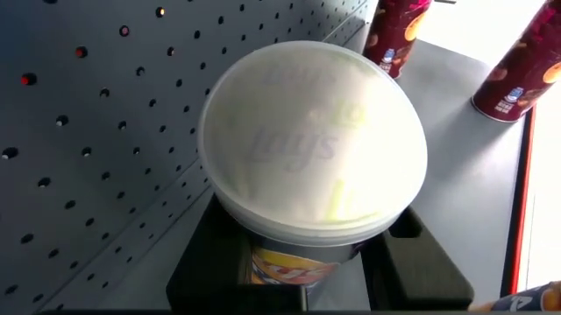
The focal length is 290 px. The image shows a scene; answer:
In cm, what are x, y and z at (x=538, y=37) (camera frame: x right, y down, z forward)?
(27.1, -13.3, 30.2)

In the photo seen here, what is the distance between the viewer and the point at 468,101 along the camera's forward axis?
39.2 cm

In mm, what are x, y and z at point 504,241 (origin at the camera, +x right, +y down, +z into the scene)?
(205, 74, 264)

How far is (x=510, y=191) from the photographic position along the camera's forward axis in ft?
0.987

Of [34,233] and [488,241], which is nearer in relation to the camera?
[34,233]

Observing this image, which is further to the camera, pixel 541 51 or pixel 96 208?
pixel 541 51

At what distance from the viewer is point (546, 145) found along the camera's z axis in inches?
13.90

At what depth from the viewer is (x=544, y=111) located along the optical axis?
39.3 cm

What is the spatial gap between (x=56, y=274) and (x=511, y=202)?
403 mm

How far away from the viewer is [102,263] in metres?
0.223

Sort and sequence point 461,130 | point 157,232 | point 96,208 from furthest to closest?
1. point 461,130
2. point 157,232
3. point 96,208

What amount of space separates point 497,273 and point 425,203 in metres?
0.081

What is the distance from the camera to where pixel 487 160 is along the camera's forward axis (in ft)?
1.071

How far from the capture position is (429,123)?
365 mm

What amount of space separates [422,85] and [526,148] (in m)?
0.149

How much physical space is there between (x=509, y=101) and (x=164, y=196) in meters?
0.413

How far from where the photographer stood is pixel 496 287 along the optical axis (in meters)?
0.238

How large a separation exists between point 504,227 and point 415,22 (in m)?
0.245

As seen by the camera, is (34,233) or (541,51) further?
(541,51)

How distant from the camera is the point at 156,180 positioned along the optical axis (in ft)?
0.767

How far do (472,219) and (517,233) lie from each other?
0.134 ft

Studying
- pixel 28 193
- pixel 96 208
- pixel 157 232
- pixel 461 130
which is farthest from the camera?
pixel 461 130

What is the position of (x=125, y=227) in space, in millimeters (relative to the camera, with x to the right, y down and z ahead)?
(-128, 53, 229)
